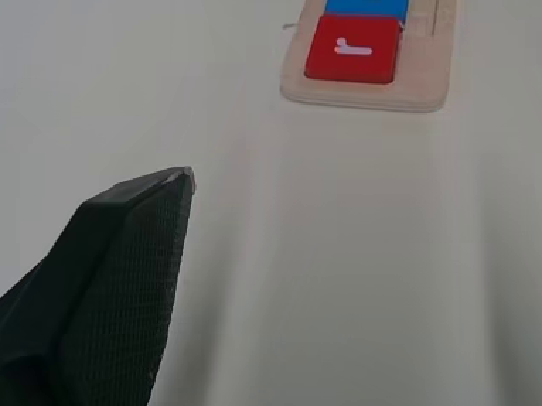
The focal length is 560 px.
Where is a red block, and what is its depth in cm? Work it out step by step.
Position in the image: (354, 48)
Opposite edges: (312, 45), (397, 51)
Span in pixels = sqrt((397 - 312)^2 + (51 - 45)^2) = 85 px
True span: about 3.0 cm
Depth = focal length * true span / span in pixels = 560 * 3.0 / 85 = 19.8 cm
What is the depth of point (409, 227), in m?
0.159
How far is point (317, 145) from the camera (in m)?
0.181
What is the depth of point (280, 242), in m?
0.159
